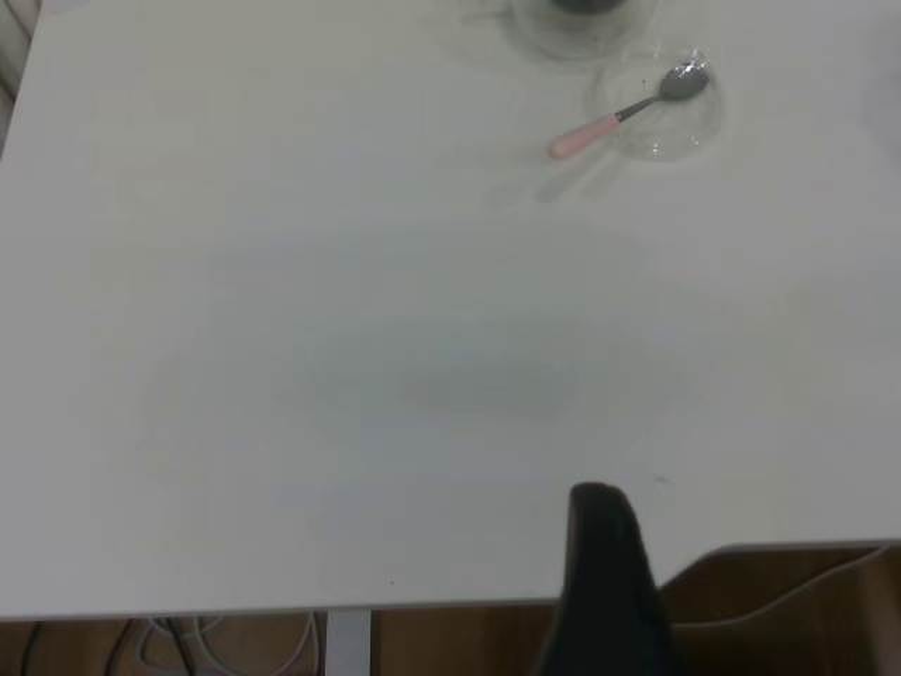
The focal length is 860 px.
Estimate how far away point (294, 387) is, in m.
0.50
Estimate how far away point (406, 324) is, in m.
0.52
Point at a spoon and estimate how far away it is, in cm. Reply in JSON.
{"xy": [686, 80], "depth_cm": 58.7}
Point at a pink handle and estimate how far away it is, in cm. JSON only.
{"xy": [573, 141], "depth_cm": 56.4}
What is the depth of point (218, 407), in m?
0.49
